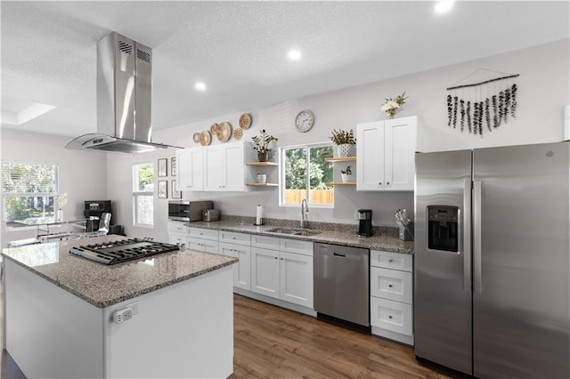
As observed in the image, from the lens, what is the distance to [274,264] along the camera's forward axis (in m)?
3.28

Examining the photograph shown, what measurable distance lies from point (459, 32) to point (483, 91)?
0.75m

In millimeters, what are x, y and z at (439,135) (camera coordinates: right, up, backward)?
(1582, 552, -2820)

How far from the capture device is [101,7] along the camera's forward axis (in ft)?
6.03

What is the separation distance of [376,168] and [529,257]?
4.66 ft

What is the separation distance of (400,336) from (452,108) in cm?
227

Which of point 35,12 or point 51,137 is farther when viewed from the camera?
point 51,137

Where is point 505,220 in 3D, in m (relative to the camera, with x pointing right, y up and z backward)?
(1.53, -0.21, -1.91)

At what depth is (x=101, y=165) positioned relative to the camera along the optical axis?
6707 millimetres

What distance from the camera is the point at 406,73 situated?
9.68 feet

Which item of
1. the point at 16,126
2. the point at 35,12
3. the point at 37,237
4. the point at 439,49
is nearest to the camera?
the point at 35,12

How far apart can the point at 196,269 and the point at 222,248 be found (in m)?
2.06

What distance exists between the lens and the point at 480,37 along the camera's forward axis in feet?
7.38

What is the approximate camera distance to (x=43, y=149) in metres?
5.72

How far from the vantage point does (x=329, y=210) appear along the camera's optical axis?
3.56 meters

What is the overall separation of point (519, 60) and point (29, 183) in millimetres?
7972

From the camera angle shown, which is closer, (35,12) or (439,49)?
(35,12)

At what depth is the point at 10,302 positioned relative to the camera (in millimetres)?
2211

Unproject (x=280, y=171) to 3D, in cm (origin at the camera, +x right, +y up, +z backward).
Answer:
(-7, 27, -402)

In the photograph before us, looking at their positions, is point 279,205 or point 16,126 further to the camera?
point 16,126

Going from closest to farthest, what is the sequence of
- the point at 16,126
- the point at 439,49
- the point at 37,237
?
the point at 439,49 < the point at 37,237 < the point at 16,126

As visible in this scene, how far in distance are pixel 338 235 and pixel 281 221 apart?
3.40 ft

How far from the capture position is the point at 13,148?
5.34 metres
